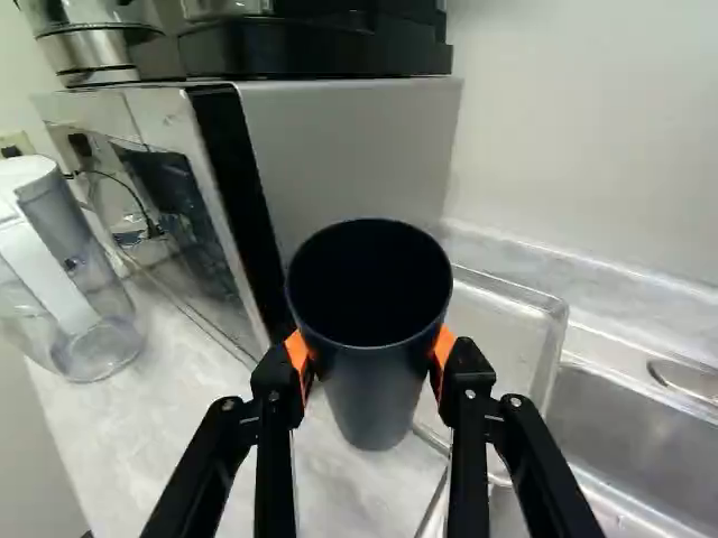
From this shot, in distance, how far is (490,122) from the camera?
43.4 centimetres

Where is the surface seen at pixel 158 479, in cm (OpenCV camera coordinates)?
(-22.2, 20.9, 27.5)

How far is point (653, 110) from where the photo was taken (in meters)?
0.323

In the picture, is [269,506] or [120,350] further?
[120,350]

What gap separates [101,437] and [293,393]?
35.4cm

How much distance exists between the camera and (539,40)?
35.4 centimetres

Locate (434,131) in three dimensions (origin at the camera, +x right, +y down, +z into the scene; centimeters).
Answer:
(8.5, -19.6, 35.1)

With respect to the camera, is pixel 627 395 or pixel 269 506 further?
pixel 627 395

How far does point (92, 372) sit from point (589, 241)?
76.2 centimetres

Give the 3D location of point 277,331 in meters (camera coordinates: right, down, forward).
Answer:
(-0.083, 0.046, 0.241)

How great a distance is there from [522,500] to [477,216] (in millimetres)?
490

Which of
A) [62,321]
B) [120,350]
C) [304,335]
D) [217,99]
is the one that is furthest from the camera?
[120,350]

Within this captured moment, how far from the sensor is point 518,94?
395 mm

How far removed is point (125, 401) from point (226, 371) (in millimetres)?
124

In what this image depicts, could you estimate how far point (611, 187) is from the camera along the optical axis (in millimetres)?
384

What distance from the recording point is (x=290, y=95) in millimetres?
172

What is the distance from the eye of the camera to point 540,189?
0.439m

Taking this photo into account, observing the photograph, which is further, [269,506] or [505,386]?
[505,386]

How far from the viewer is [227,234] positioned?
178 mm

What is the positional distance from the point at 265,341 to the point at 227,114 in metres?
0.177

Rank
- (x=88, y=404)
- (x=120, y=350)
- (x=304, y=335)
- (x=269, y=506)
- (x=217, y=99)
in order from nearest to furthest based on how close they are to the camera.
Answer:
(x=269, y=506)
(x=304, y=335)
(x=217, y=99)
(x=88, y=404)
(x=120, y=350)

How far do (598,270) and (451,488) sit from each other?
1.575ft

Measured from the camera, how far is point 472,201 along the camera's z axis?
511 mm
